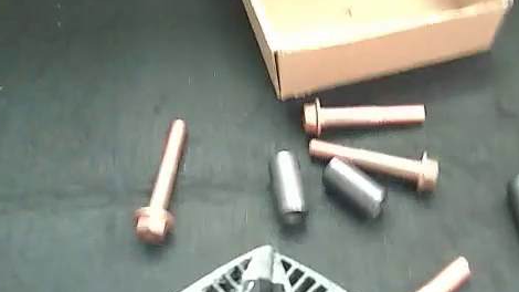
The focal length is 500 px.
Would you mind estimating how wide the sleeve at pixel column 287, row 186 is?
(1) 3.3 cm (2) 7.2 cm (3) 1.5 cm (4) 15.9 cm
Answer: (3) 1.5 cm
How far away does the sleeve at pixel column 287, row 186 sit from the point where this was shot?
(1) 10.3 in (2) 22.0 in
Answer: (1) 10.3 in
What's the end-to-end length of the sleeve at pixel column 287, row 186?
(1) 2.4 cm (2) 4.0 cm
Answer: (2) 4.0 cm
